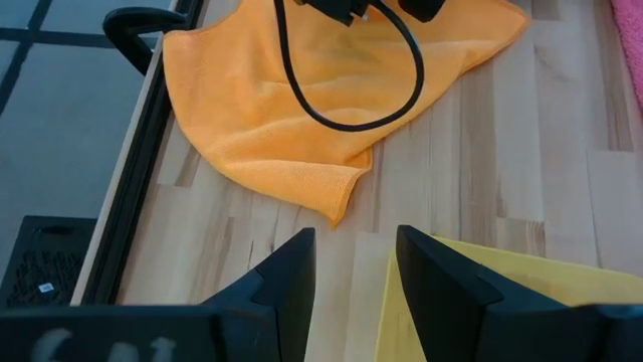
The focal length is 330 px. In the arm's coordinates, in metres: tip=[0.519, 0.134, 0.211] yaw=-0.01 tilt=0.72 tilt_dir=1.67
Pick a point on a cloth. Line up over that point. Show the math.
Cloth: at (626, 20)
Where the gripper would land: (357, 284)
Error right in the picture: about 0.301 m
Error up in the picture: about 0.271 m
Picture right, in the arm's axes = (cos(yaw), sin(yaw)) = (cos(-0.01), sin(-0.01)) = (1.000, -0.010)
Picture up, in the arm's axes = (-sin(yaw), cos(yaw)) = (0.010, 1.000)
Move = error right * picture right + error up * picture up = 0.301 * (1.000, -0.010) + 0.271 * (0.010, 1.000) = (0.304, 0.268) m
New position = tip + move = (0.519, 0.134) + (0.304, 0.268) = (0.823, 0.402) m
Distance to move = sqrt(0.304^2 + 0.268^2) = 0.405 m
Lined up before the move (within 0.02 m)? 0.405 >= 0.02, so no
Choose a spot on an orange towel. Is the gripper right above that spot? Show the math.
Orange towel: at (295, 160)
Where the gripper would land: (357, 284)
Error right in the picture: about -0.058 m
Error up in the picture: about 0.120 m
Picture right, in the arm's axes = (cos(yaw), sin(yaw)) = (cos(-0.01), sin(-0.01)) = (1.000, -0.010)
Picture up, in the arm's axes = (-sin(yaw), cos(yaw)) = (0.010, 1.000)
Move = error right * picture right + error up * picture up = -0.058 * (1.000, -0.010) + 0.120 * (0.010, 1.000) = (-0.057, 0.121) m
New position = tip + move = (0.519, 0.134) + (-0.057, 0.121) = (0.462, 0.255) m
Distance to move = sqrt((-0.057)^2 + 0.121^2) = 0.134 m
Lined up (within 0.02 m)? 0.134 >= 0.02, so no
